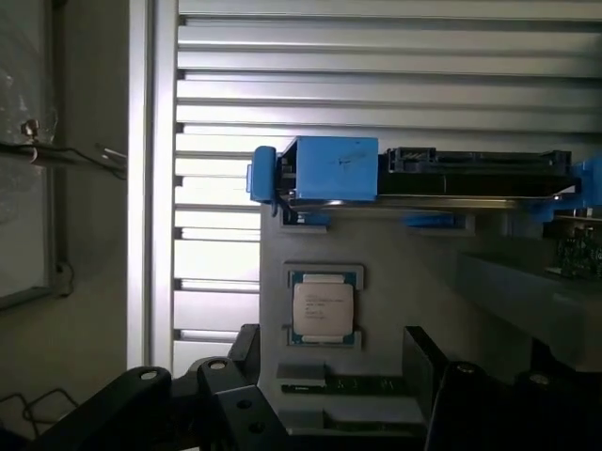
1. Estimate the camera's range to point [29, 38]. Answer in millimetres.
It's about 991 millimetres away.
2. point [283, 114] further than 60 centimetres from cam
No
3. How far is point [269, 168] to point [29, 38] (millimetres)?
approx 1243 millimetres
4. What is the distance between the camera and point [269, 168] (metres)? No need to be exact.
0.11 metres.
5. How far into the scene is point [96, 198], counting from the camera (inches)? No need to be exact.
It's roughly 43 inches from the lens.
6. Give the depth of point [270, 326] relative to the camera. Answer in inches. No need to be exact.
That's 11 inches.
